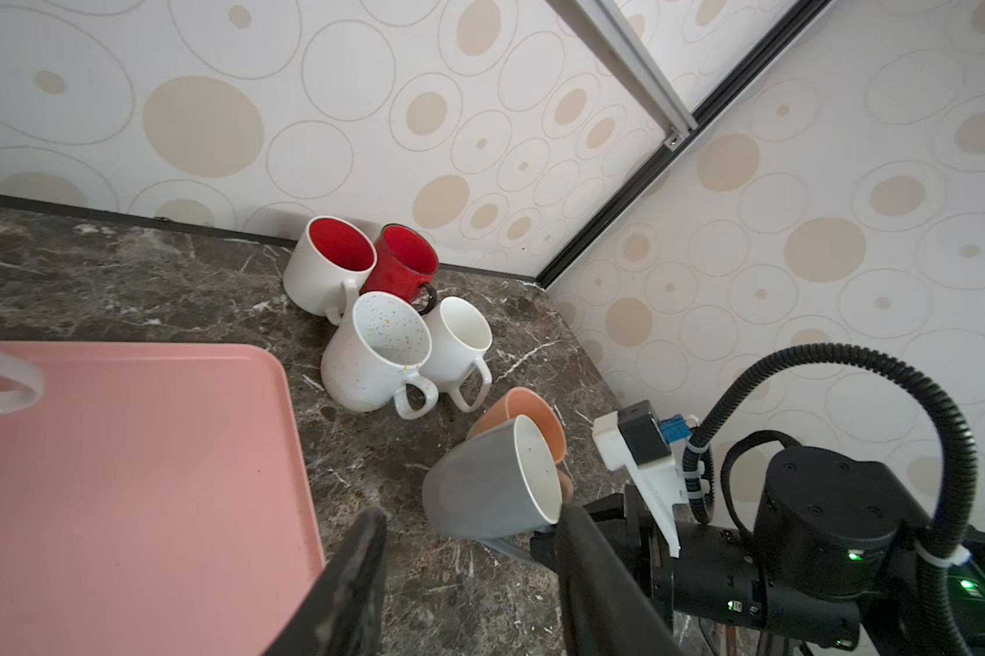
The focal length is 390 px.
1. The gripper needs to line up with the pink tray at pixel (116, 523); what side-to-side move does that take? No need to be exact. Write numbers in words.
two hundred thirty millimetres to the left
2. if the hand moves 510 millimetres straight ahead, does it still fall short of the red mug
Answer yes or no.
no
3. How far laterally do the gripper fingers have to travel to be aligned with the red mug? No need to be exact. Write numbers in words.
seventy-eight millimetres to the left
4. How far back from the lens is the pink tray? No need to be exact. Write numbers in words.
two hundred fifty-five millimetres
